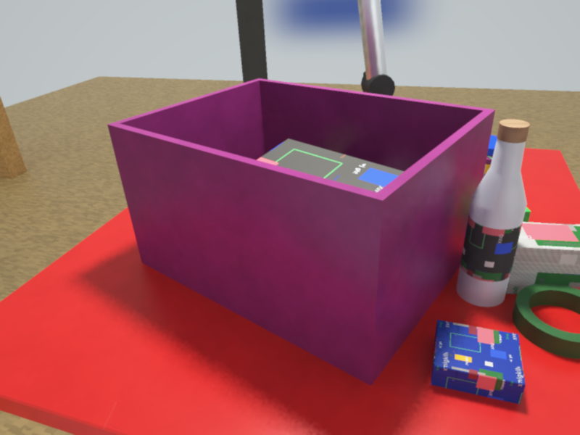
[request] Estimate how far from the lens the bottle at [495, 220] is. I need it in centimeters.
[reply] 51.6
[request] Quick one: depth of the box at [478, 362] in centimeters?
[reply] 46.1
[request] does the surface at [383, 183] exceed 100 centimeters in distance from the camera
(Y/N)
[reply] N
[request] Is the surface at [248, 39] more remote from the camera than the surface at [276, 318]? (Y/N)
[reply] Y
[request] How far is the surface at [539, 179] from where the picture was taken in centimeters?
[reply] 89.1
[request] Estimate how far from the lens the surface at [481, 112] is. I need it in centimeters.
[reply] 56.3
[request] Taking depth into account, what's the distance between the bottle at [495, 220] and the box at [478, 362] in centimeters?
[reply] 16.0
